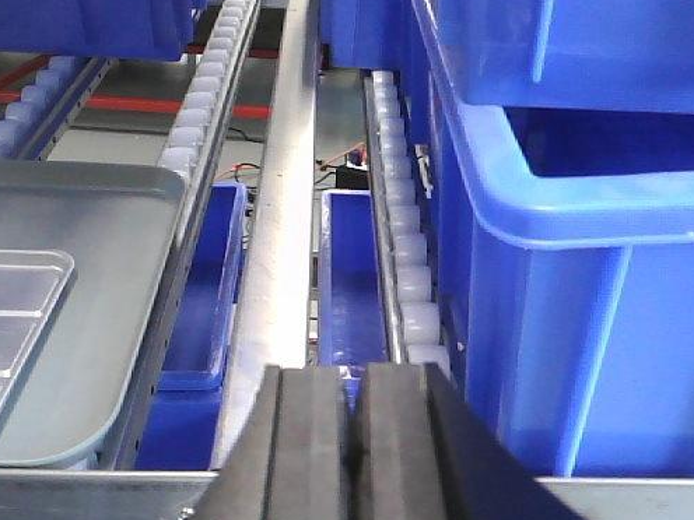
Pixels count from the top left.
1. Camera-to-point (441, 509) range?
approx. 8 centimeters
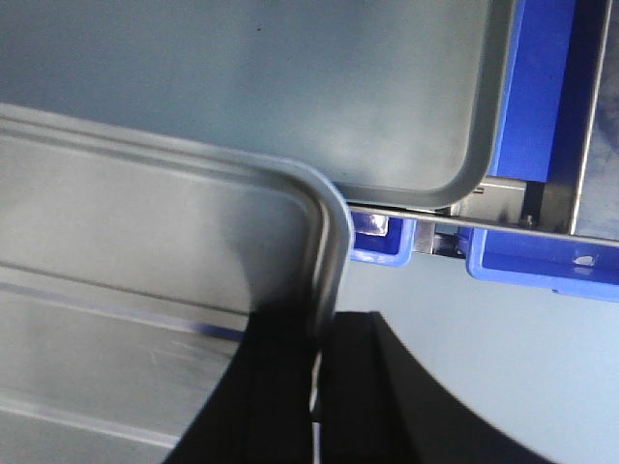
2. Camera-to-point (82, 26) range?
approx. 28 centimeters
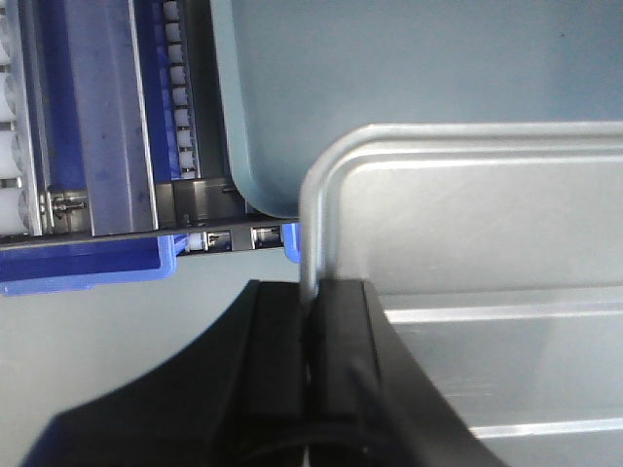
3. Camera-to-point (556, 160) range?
approx. 13 centimeters
